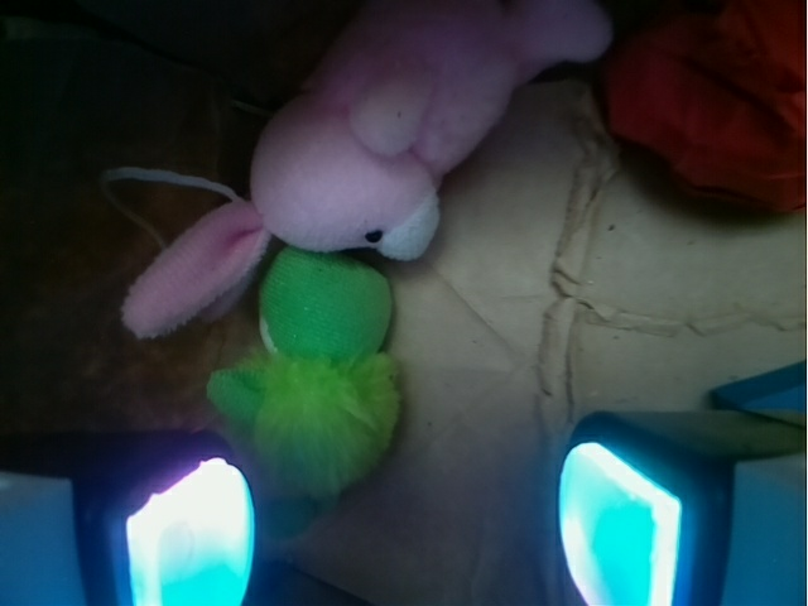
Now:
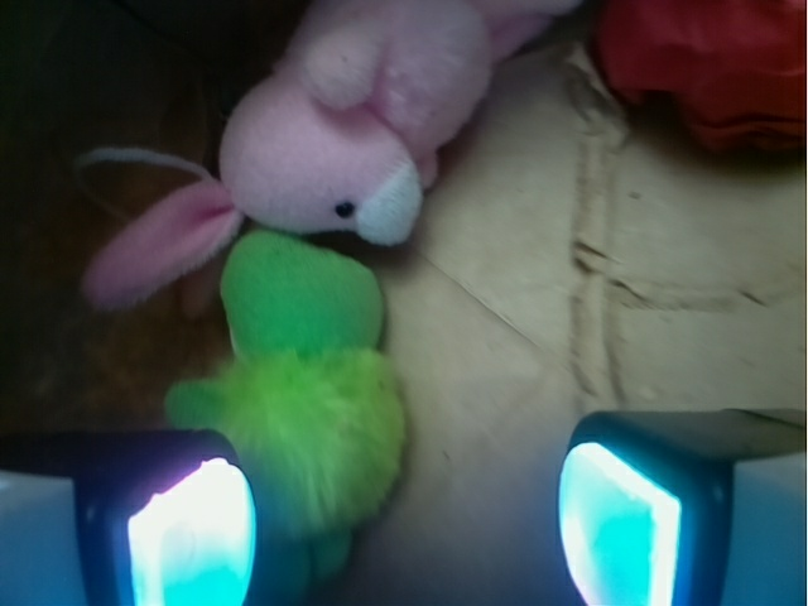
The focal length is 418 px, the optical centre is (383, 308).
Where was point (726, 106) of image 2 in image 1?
[705, 180]
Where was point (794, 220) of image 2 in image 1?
[745, 269]
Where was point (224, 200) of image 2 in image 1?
[255, 222]
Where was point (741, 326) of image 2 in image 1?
[677, 353]
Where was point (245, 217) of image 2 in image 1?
[274, 237]
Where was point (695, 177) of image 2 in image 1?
[668, 217]
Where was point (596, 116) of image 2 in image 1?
[594, 148]
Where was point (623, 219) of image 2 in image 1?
[599, 247]
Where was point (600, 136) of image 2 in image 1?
[594, 169]
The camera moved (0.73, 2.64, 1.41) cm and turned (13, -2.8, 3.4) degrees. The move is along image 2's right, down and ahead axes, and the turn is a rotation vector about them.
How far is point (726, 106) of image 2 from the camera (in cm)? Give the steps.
Same point in image 1: (705, 180)
Lens distortion: too large to triangulate
Depth ≈ 7.3 cm
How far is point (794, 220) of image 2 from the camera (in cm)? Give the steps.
Same point in image 1: (745, 269)
Lens distortion: too large to triangulate
Depth ≈ 8.3 cm
